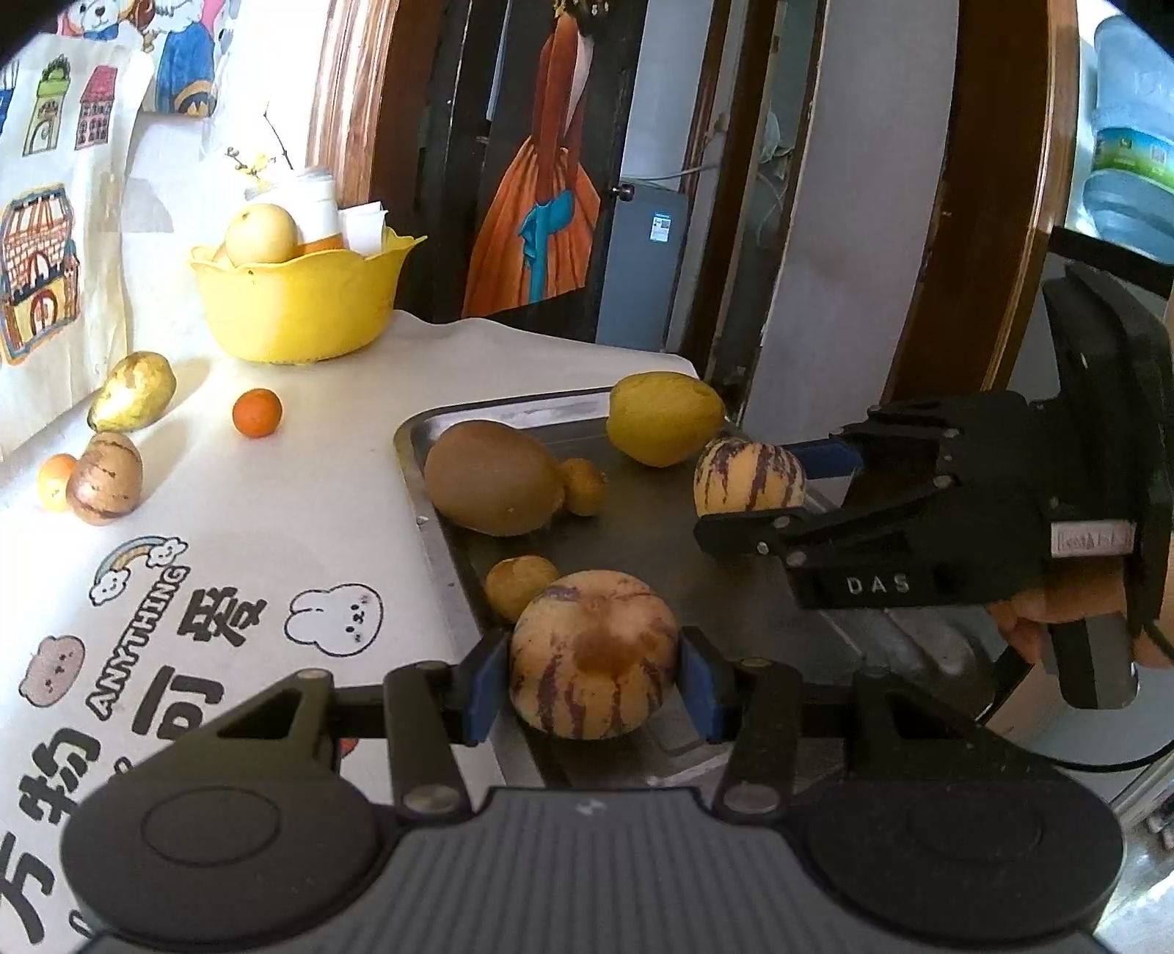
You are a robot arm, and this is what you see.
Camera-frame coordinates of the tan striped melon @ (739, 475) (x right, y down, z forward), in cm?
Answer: (6.2, -1.5, 22.5)
